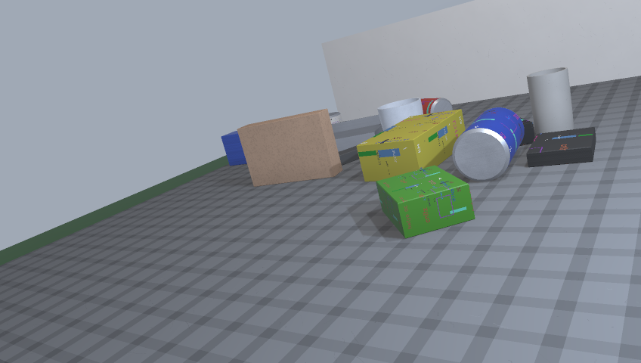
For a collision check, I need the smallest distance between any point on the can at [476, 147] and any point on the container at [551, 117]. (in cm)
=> 4.3
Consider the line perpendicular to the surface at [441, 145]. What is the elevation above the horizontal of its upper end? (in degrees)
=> 0
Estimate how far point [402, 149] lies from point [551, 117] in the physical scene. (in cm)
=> 20.9
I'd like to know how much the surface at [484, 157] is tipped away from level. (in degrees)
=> 90
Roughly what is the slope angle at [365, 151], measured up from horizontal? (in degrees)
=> 90
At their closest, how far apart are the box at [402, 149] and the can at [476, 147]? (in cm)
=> 4.7
